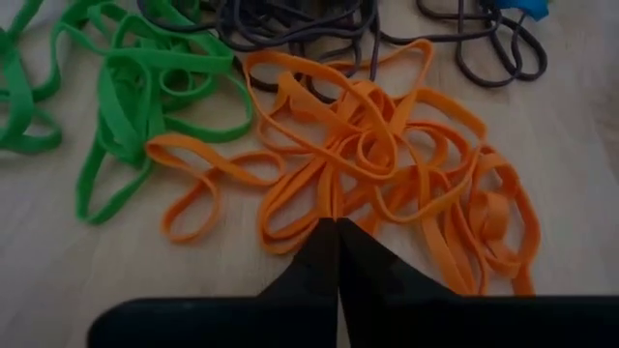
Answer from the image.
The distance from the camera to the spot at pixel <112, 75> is 114 mm.
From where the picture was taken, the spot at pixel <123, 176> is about 117 mm away.
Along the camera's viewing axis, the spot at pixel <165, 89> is 122 mm out.
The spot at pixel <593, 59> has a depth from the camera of 169 mm.
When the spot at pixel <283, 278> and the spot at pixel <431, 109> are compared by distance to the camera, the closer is the spot at pixel <283, 278>.
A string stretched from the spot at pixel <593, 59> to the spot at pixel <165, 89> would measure 218 mm.
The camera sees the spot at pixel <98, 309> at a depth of 99 mm.
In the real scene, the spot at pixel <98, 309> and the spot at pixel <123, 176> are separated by 46 mm, point to point.
